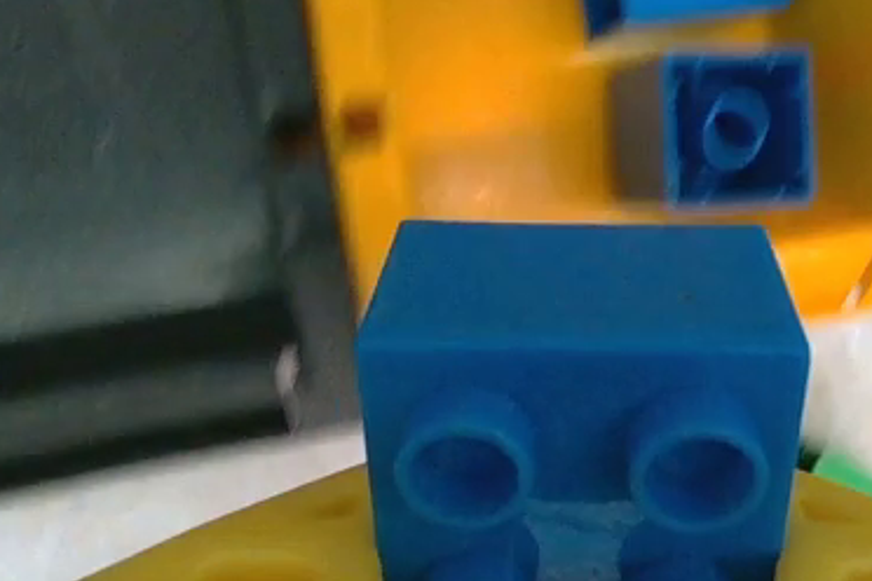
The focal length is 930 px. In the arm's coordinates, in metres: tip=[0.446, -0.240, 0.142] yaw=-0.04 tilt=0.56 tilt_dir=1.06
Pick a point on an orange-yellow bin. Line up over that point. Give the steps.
Orange-yellow bin: at (460, 73)
Where the gripper would land: (427, 347)
Offset right in the picture ≈ 0.006 m
Offset up in the picture ≈ 0.063 m
Picture right, in the arm's axes = (cos(yaw), sin(yaw)) = (cos(-0.04), sin(-0.04)) = (0.999, -0.040)
Picture up, in the arm's axes = (-sin(yaw), cos(yaw)) = (0.040, 0.999)
Move = offset right × picture right + offset up × picture up = 0.006 × (0.999, -0.040) + 0.063 × (0.040, 0.999) = (0.009, 0.063) m
Goal = tip + move = (0.446, -0.240) + (0.009, 0.063) = (0.455, -0.177) m
Length of the move = √(0.009² + 0.063²) = 0.064 m
Lined up already (within 0.02 m)? 0.064 ≥ 0.02, so no
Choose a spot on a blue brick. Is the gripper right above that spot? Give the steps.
Blue brick: at (580, 394)
Where the gripper would land: (427, 347)
Offset right in the picture ≈ -0.009 m (as if seen from straight overhead; perspective puts the point's pixel right of the landing spot)
Offset up in the picture ≈ 0.020 m (as if seen from straight overhead; perspective puts the point's pixel below the landing spot)
Picture right, in the arm's axes = (cos(yaw), sin(yaw)) = (cos(-0.04), sin(-0.04)) = (0.999, -0.040)
Picture up, in the arm's axes = (-sin(yaw), cos(yaw)) = (0.040, 0.999)
Move = offset right × picture right + offset up × picture up = -0.009 × (0.999, -0.040) + 0.020 × (0.040, 0.999) = (-0.008, 0.020) m
Goal = tip + move = (0.446, -0.240) + (-0.008, 0.020) = (0.438, -0.220) m
Length of the move = √((-0.008)² + 0.020²) = 0.022 m
Lined up (within 0.02 m)? 0.022 ≥ 0.02, so no
